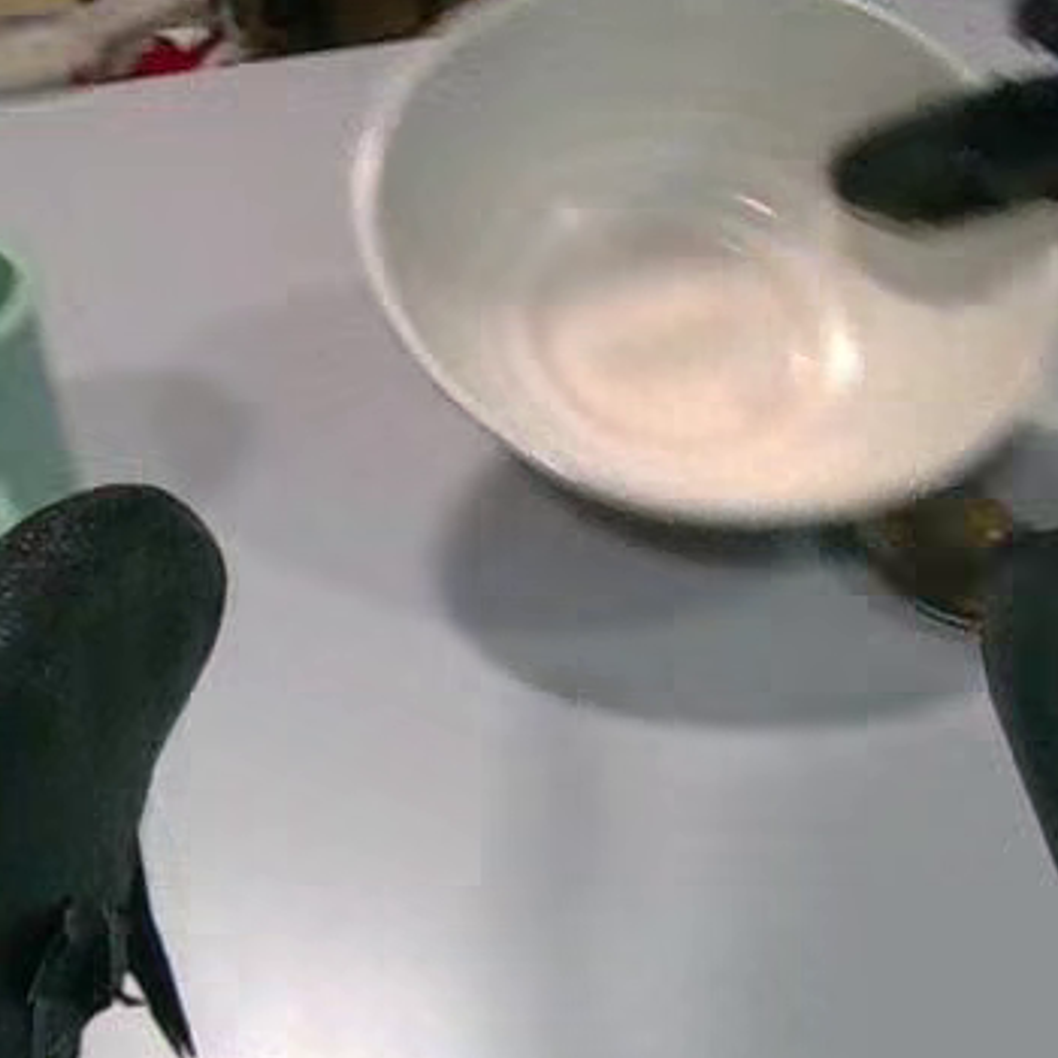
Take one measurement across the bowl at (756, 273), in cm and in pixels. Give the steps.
Real size ≈ 15.4 cm
Endpoints: (446, 25), (985, 456)
Size in pixels = √((985 − 446)² + (456 − 25)²) = 690 px
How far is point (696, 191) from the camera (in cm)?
32.4
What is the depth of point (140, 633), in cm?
8.3
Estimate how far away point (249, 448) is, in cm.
32.8
